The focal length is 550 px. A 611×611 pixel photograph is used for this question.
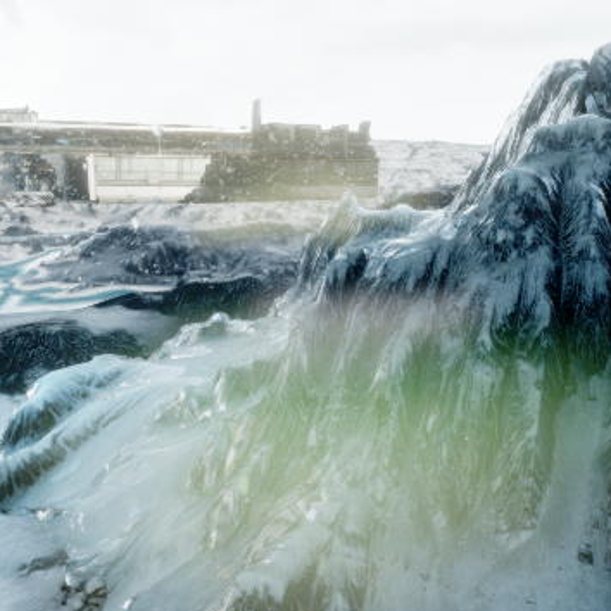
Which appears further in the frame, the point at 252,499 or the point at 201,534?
the point at 201,534

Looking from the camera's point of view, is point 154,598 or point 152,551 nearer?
point 154,598

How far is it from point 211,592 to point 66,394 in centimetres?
482

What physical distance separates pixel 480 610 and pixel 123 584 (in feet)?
10.6

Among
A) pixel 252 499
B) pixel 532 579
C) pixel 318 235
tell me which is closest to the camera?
pixel 532 579

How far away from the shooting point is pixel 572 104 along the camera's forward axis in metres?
5.55

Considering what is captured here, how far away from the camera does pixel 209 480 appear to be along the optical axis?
5.42 meters

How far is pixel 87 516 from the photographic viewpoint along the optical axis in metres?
5.89

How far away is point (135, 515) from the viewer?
18.6 feet

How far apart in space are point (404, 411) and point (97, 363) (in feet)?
21.2

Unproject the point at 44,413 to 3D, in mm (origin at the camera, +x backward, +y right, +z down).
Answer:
(-7717, -3544, 1429)

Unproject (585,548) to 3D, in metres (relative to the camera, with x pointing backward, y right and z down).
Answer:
(-3.11, 1.54, 1.31)

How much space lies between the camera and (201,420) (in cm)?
669

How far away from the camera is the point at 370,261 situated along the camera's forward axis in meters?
4.68

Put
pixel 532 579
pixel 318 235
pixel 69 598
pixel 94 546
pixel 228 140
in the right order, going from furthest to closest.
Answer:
pixel 228 140, pixel 318 235, pixel 94 546, pixel 69 598, pixel 532 579

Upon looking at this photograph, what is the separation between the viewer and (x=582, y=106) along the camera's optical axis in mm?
5204

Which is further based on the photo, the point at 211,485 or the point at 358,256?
the point at 211,485

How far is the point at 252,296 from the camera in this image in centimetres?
1277

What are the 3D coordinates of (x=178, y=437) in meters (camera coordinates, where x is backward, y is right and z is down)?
(-6.56, -1.46, 1.50)

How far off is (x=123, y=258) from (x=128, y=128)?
20.0 m

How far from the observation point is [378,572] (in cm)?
342

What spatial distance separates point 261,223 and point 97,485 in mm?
15381

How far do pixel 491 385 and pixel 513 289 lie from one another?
76 cm
